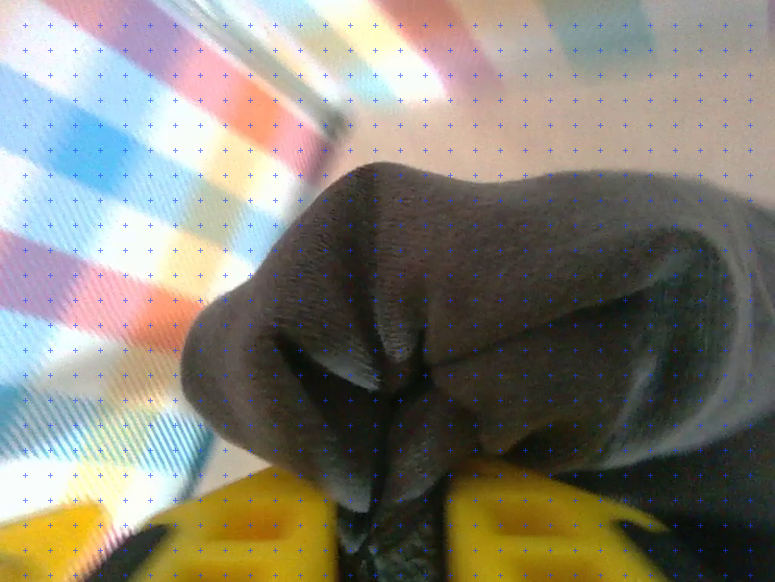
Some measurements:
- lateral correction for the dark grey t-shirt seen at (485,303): right
